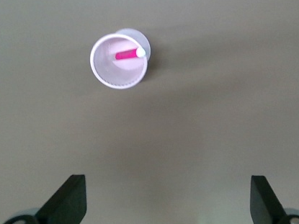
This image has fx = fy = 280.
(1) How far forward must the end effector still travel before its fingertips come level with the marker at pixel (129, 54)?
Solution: 0.372 metres.
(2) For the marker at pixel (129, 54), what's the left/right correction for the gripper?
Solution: Left 0.099 metres.
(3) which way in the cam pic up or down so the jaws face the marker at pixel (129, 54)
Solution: Up.
